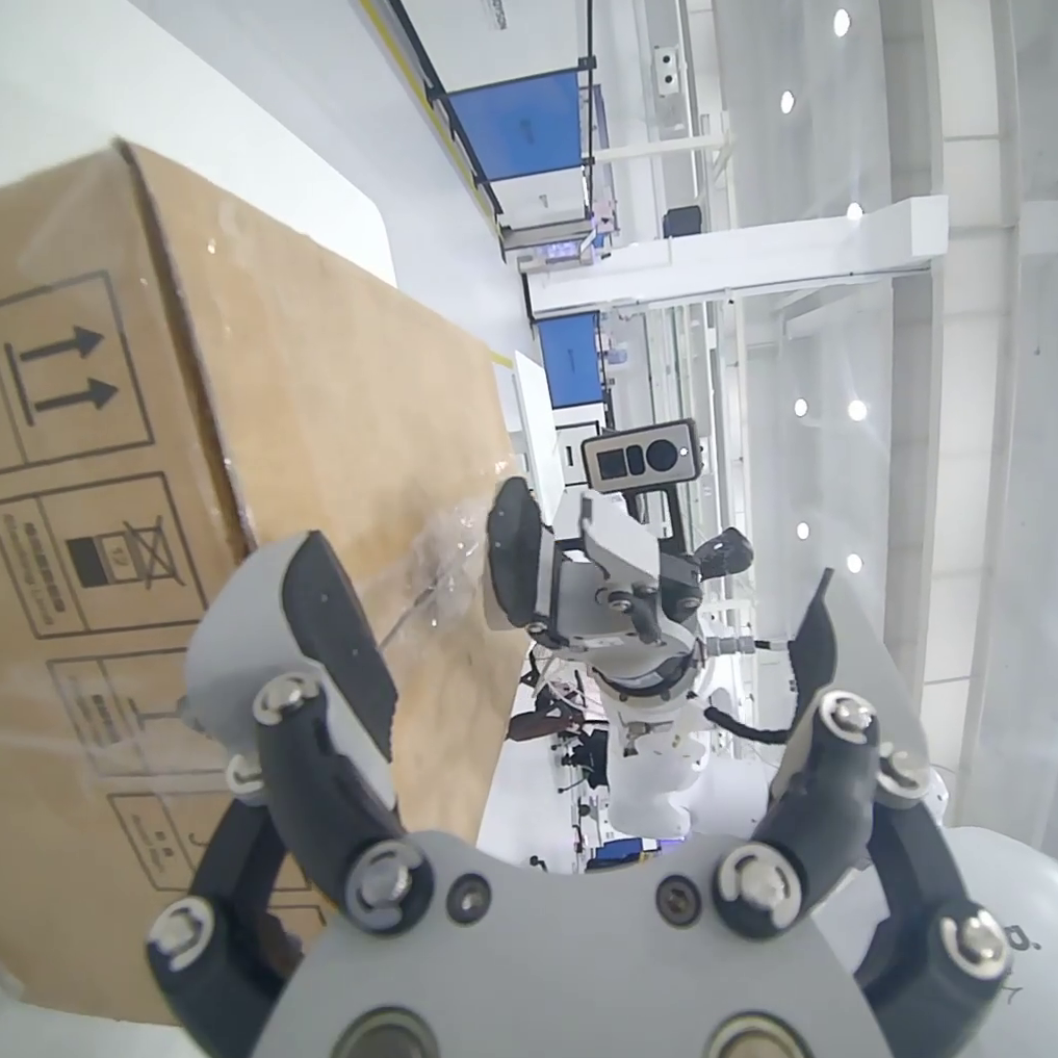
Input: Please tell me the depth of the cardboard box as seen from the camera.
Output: approx. 0.1 meters
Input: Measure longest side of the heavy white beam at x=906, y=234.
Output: approx. 3.8 meters
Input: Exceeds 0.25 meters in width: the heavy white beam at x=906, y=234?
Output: yes
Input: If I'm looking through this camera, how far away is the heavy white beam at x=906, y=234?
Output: approx. 3.7 meters
